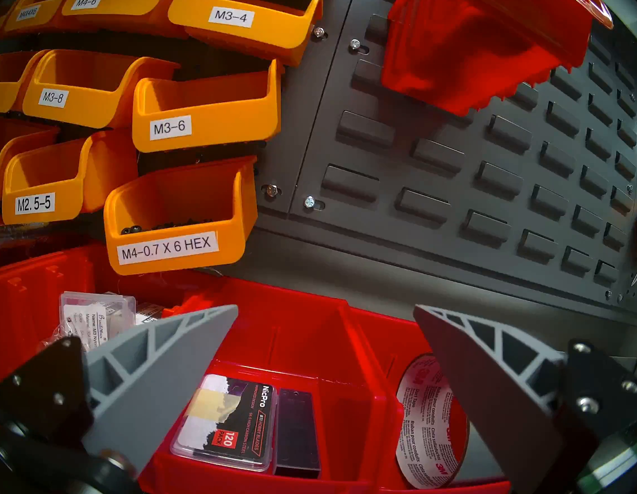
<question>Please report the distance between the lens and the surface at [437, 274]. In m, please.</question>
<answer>0.270</answer>
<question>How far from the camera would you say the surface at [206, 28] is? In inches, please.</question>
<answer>5.6</answer>
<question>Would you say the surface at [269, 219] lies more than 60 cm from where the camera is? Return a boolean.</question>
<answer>False</answer>
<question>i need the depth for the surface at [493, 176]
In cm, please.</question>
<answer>25.4</answer>
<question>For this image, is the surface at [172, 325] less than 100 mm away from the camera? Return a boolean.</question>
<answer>True</answer>
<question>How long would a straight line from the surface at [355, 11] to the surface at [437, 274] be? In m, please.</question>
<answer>0.267</answer>
